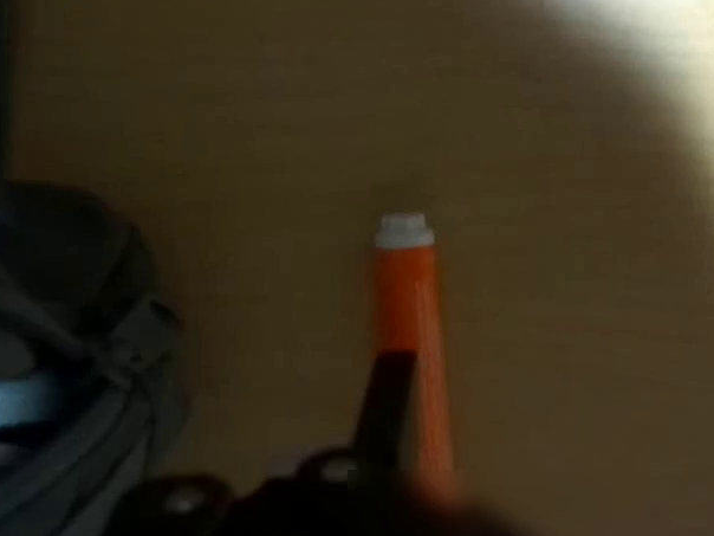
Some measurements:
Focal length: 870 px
Q: What distance is the spot at pixel (381, 174) from the camera at? A rough figure will do.
A: 0.24 meters or so.
Q: From the camera, how far is the spot at pixel (355, 83)? A rough figure will do.
A: Looks like 0.23 meters.
Q: If I'm looking through this camera, how far away is the spot at pixel (460, 173)? A rough figure will do.
A: 0.24 meters from the camera.
Q: Where along the depth axis is the spot at pixel (523, 197), counting from the camera? A rough figure will do.
A: It's 0.24 meters away.
Q: What's the camera depth reading for the spot at pixel (426, 271)? A rough figure will do.
A: 0.23 meters or so.
Q: I'd like the distance from the camera to the spot at pixel (696, 483). A rough figure will do.
A: Close to 0.25 meters.
